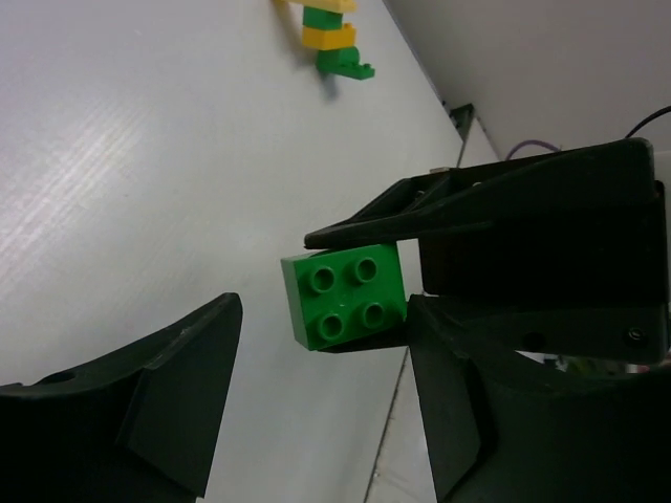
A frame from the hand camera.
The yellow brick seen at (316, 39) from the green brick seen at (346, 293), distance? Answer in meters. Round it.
I get 0.40 m.
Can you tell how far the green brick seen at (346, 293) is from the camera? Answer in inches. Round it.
Close to 6 in.
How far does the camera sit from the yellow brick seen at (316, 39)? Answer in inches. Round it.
18 in or so.
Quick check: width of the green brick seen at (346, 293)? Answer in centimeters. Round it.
It's about 4 cm across.
